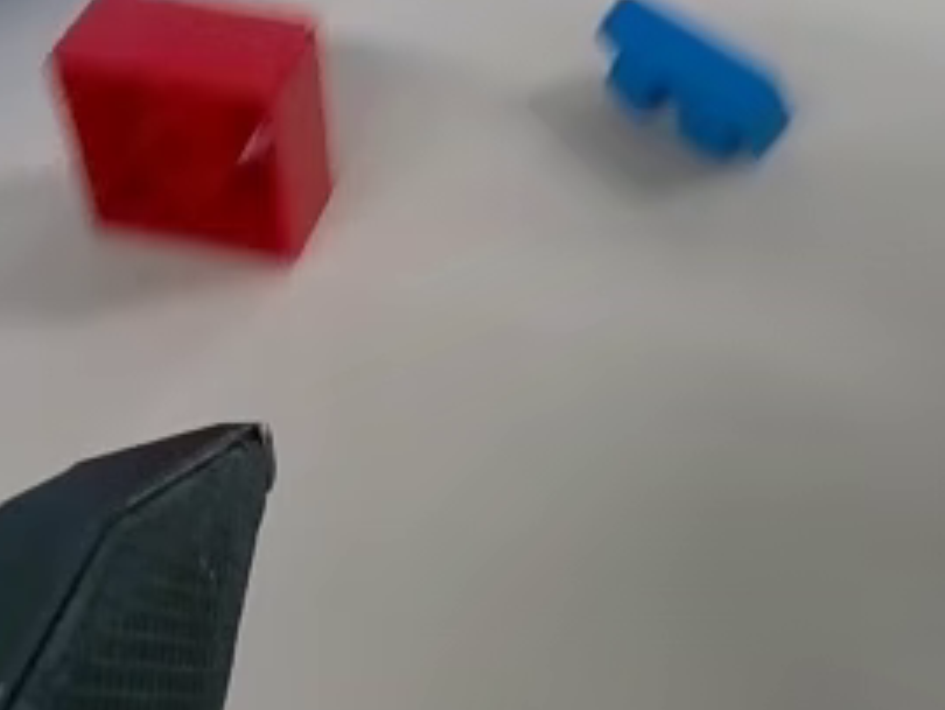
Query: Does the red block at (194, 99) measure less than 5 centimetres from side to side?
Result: yep
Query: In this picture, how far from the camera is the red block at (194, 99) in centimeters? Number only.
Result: 17.8
